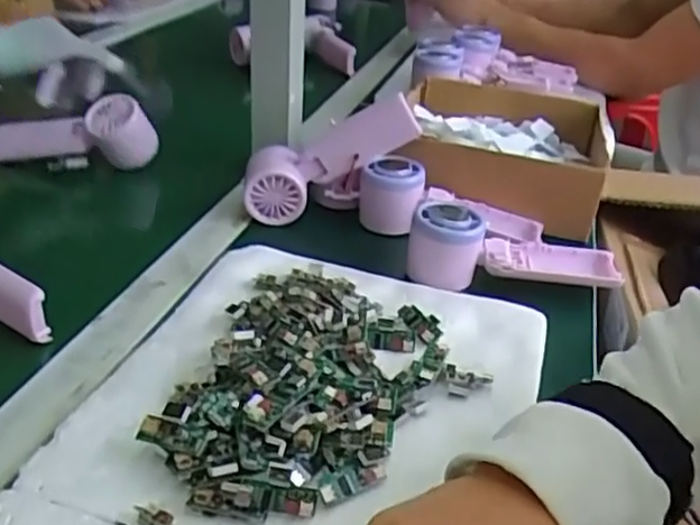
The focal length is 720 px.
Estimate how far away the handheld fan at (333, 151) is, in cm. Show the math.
Endpoints: (244, 202), (414, 116)
Real size: about 16.9 cm
Size in pixels = sqrt((414 - 244)^2 + (202 - 116)^2) = 191 px
Depth = focal length * real size / size in pixels = 720 * 16.9 / 191 = 63.7 cm
